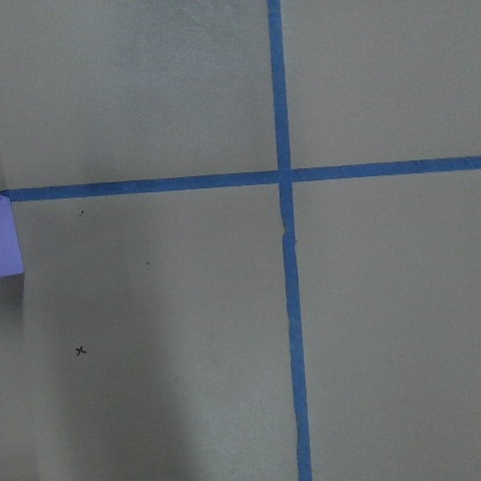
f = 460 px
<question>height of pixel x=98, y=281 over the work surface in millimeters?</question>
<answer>Its height is 0 mm.</answer>
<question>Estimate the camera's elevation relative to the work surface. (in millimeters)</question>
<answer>It's 356 mm up.</answer>
